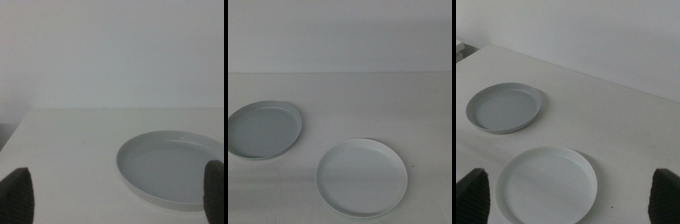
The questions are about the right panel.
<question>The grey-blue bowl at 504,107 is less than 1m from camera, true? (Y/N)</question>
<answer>Y.</answer>
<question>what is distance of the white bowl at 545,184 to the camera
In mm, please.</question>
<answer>About 520mm.</answer>
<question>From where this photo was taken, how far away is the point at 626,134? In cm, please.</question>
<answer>About 61.6cm.</answer>
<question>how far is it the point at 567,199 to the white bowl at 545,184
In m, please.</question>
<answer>About 0.051m.</answer>
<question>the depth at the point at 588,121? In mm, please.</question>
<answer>About 650mm.</answer>
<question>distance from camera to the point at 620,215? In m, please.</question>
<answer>About 0.477m.</answer>
